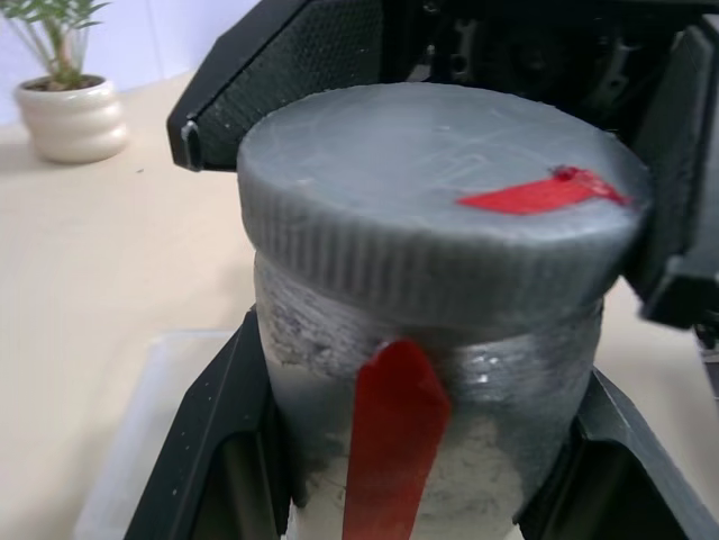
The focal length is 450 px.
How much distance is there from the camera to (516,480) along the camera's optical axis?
0.061 meters

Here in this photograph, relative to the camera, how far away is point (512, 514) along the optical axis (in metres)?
0.065

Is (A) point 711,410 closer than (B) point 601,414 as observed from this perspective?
No

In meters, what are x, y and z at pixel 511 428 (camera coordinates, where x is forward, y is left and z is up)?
(0.056, -0.019, -0.020)

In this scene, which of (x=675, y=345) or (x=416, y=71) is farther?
(x=675, y=345)

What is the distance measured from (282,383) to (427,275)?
26 mm

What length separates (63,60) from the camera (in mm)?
526

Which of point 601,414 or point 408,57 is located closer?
point 601,414

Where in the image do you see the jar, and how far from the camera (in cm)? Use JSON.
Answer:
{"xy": [428, 450], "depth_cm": 5.5}

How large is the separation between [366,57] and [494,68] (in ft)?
0.109

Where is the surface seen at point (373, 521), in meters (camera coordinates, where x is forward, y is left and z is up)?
(0.062, -0.002, -0.036)

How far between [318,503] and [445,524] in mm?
19

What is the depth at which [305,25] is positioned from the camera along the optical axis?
64 mm

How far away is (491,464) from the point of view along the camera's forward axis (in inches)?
2.26

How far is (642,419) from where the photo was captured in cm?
6.4

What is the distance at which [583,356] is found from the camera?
0.058 meters

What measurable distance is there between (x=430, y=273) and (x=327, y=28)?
0.044 m

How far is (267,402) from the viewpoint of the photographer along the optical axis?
0.063 m

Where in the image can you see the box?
[136,426]
